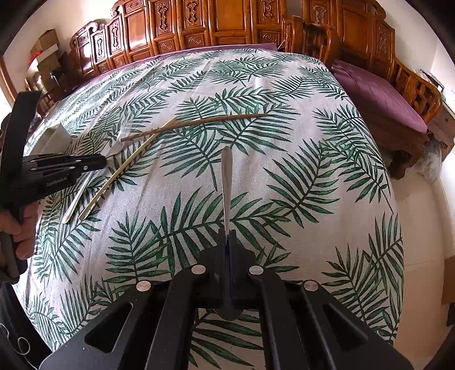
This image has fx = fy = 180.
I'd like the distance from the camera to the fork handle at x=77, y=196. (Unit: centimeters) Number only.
18.0
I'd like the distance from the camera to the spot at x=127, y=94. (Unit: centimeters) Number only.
31.6
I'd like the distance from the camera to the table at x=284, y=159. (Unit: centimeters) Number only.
17.8
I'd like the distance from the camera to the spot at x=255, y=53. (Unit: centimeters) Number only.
37.2
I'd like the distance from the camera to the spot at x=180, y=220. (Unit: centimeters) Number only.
15.3
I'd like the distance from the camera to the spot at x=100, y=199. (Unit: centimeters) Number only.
17.4
